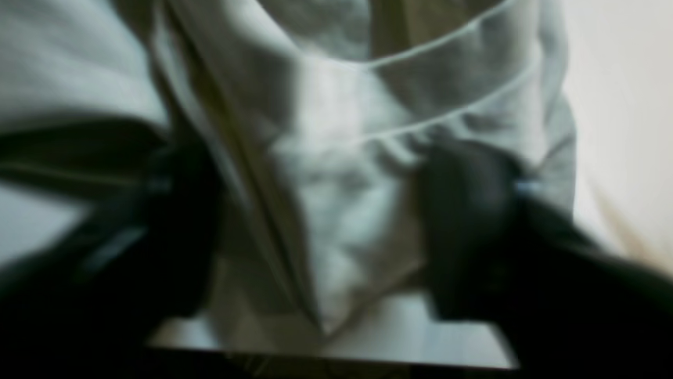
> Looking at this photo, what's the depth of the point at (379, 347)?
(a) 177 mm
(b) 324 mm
(a)
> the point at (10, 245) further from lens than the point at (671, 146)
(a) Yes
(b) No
(b)
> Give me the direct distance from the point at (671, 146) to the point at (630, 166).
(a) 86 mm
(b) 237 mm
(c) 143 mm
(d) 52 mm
(a)
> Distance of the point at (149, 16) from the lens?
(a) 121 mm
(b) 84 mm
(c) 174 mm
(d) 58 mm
(a)
